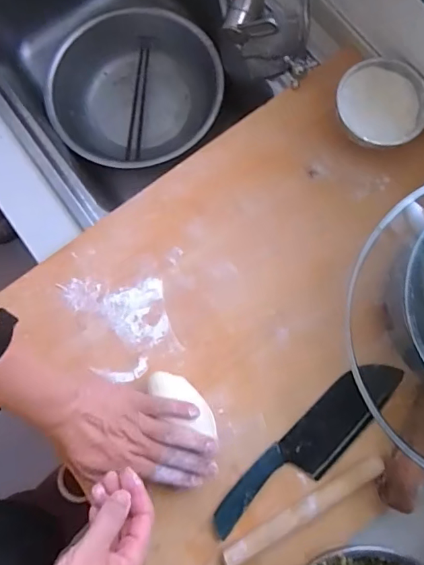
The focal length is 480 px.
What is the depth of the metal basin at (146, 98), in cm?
87.3
